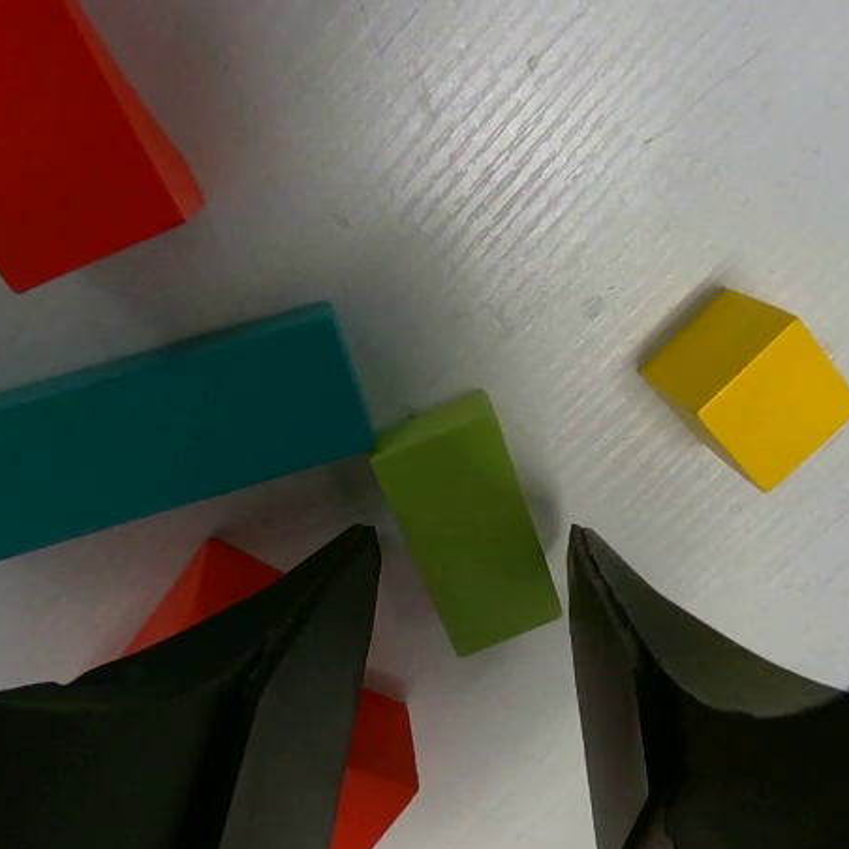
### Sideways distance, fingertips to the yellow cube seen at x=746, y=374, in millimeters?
Right by 48 mm.

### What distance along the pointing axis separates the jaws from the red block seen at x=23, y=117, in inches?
0.3 in.

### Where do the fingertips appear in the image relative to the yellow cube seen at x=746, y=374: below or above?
Below.

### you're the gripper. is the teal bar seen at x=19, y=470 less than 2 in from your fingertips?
No.

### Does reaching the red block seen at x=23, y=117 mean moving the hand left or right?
Left.

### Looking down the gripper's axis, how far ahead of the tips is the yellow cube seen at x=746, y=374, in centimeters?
1.1 cm.

